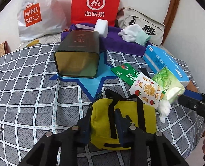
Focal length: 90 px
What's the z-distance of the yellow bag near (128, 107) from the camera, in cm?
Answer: ~12.2 cm
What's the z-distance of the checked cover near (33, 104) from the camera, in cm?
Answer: ~11.7 cm
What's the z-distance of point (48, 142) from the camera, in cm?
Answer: ~4.9 cm
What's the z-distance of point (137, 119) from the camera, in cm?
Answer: ~11.3 cm
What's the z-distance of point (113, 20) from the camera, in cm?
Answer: ~37.5 cm
